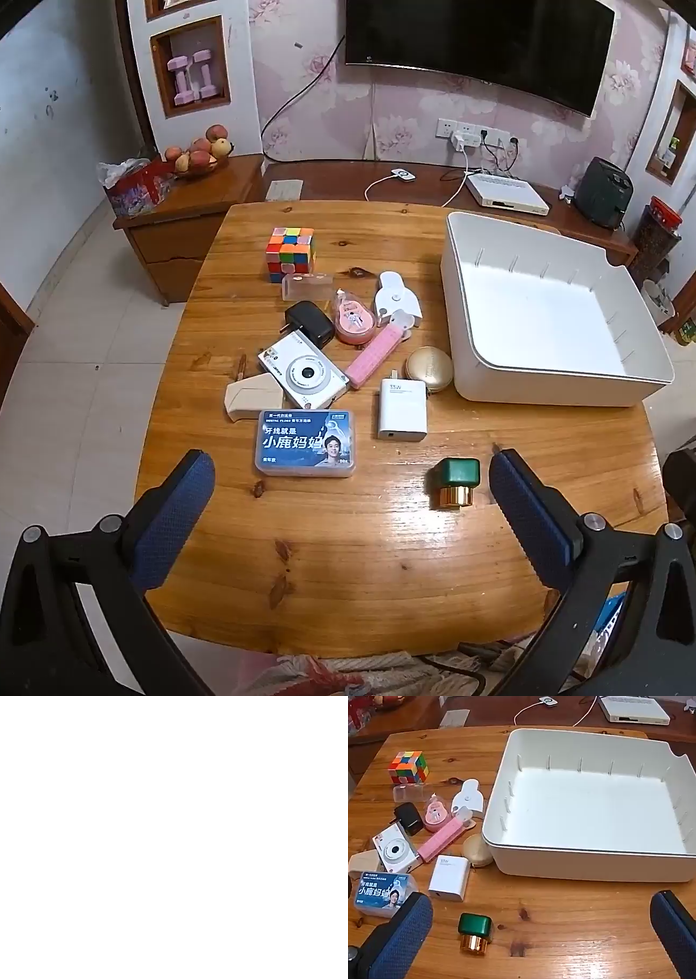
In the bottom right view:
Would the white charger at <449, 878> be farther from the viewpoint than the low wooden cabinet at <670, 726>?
no

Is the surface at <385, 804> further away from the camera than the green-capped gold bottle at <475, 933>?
yes

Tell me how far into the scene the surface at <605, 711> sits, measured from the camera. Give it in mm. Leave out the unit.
1126

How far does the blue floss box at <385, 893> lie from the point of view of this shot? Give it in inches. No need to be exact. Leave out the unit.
13

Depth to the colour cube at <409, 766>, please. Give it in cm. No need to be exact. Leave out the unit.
45

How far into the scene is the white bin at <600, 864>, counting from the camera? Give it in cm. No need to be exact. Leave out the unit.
31

